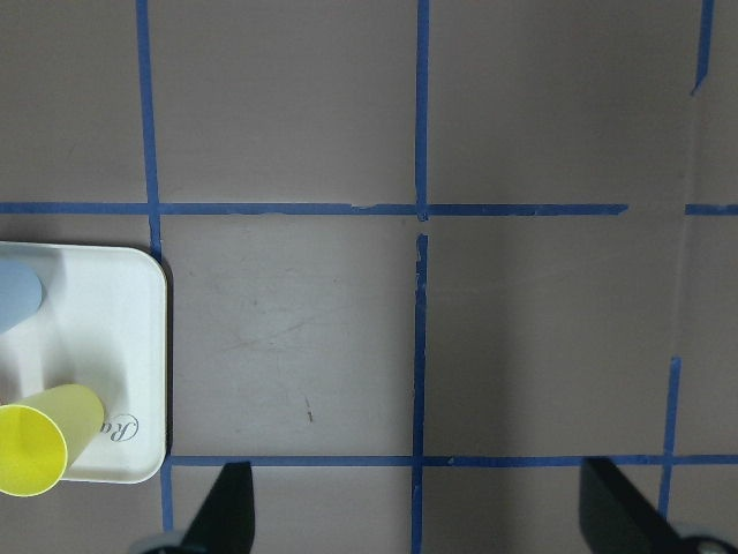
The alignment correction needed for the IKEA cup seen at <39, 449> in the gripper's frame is 30.6 cm left and 12.6 cm down.
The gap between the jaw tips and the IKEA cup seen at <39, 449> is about 44.6 cm.
